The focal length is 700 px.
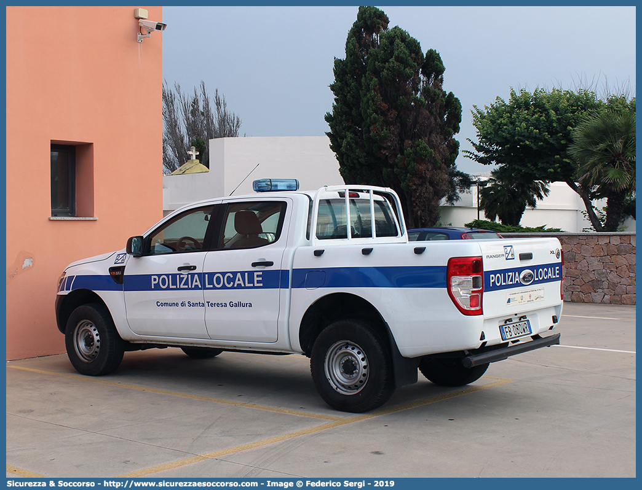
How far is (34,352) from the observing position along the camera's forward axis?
9359mm

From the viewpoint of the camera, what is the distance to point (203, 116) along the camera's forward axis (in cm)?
6400

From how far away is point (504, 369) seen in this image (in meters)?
8.62

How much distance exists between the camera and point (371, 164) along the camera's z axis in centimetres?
2636

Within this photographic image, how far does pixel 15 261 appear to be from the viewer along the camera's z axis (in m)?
9.10

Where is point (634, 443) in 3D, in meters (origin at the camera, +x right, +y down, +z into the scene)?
(2.44, 1.54, 5.42)

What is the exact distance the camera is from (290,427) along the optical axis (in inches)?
233

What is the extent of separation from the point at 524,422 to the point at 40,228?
666 centimetres

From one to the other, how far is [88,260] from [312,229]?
10.1 ft

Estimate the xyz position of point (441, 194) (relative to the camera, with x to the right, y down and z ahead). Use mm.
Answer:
(4385, -1850, 25469)

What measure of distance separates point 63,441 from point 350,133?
70.8 ft

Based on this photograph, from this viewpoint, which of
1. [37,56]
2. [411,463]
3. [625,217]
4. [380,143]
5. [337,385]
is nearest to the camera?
[411,463]

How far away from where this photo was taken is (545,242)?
21.9 ft

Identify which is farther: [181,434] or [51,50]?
[51,50]

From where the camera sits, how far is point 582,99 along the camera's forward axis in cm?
2580

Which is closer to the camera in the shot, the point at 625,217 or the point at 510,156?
the point at 510,156

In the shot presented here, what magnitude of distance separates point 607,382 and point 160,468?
519 centimetres

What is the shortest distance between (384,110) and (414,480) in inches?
856

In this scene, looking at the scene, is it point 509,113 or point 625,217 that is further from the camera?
point 625,217

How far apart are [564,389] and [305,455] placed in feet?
11.6

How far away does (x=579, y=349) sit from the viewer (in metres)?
9.98

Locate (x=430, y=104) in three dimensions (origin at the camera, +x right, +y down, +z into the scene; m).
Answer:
(4.04, -5.20, 25.84)

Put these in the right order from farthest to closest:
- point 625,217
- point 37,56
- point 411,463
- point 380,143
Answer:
point 625,217, point 380,143, point 37,56, point 411,463
